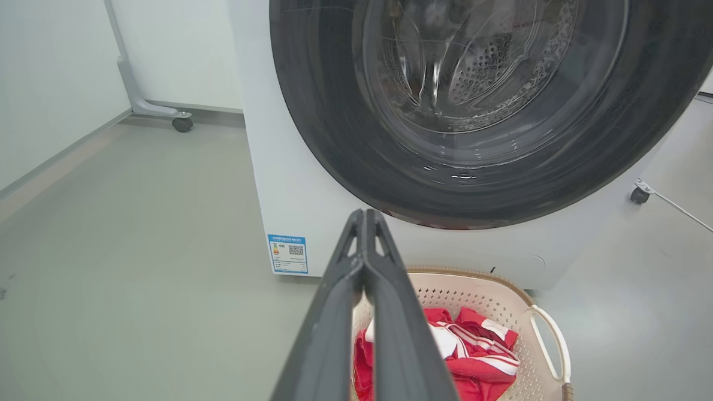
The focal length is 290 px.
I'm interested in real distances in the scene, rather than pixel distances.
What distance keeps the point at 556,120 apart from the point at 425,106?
0.602 ft

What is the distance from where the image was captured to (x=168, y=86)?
41.75 inches

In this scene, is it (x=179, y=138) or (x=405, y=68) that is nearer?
(x=405, y=68)

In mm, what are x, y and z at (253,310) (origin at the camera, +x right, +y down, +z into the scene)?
(-207, 221, 584)

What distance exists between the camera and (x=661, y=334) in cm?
61.4

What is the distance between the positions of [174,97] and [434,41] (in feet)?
3.50

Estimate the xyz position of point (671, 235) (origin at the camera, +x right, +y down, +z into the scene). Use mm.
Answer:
(1037, 116, 894)

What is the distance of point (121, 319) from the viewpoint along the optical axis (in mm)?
539

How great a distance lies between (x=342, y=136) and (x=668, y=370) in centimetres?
81.3

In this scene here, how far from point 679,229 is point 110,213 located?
5.711 ft

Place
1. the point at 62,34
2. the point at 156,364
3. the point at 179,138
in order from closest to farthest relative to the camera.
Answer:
1. the point at 156,364
2. the point at 62,34
3. the point at 179,138

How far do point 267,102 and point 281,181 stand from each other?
0.13 metres

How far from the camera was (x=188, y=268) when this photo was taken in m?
0.65

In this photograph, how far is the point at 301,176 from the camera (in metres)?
0.47

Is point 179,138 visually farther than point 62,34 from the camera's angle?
Yes

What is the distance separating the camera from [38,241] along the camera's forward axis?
64.7 centimetres

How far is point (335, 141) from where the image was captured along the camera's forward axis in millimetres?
399

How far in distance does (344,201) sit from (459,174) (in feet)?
0.61

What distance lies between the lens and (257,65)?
365mm

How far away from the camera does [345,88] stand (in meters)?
0.37

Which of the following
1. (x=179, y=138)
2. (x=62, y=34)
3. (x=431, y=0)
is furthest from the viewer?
(x=179, y=138)

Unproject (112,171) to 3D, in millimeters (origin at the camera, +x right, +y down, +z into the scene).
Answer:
(-729, -89, 869)

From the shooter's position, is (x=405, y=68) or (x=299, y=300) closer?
(x=405, y=68)
